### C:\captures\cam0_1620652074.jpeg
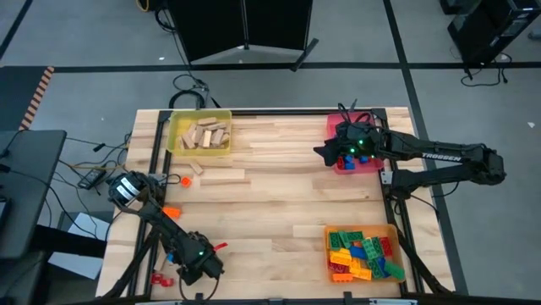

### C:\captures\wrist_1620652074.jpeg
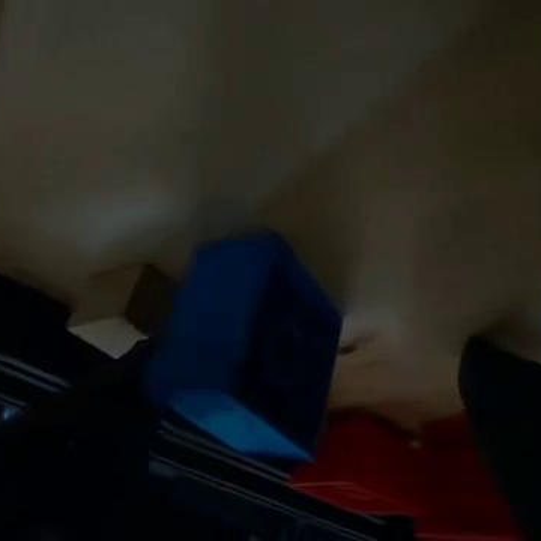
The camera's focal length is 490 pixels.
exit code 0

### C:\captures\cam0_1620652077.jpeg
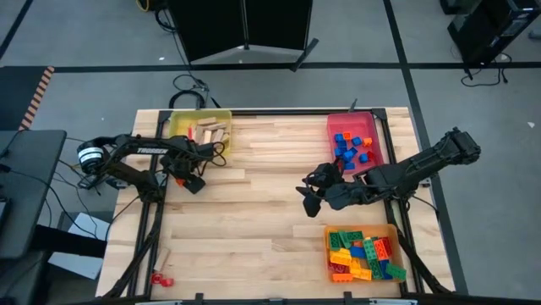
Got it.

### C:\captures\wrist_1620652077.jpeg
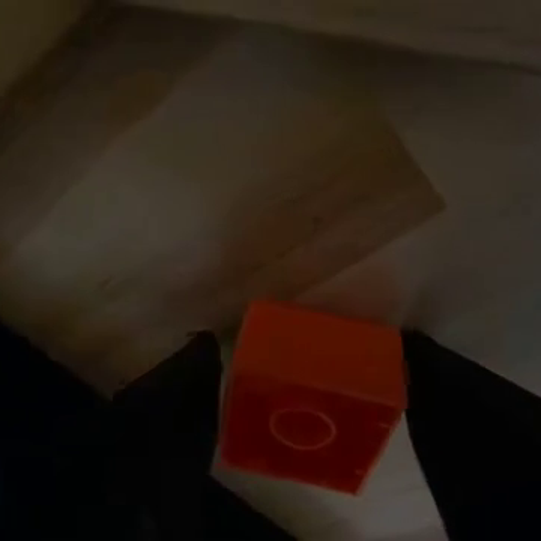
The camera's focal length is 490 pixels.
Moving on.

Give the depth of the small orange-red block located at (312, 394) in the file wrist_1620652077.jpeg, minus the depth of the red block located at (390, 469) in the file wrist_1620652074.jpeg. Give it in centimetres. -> -4.7 centimeters.
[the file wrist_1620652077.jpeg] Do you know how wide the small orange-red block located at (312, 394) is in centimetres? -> 3.2 centimeters.
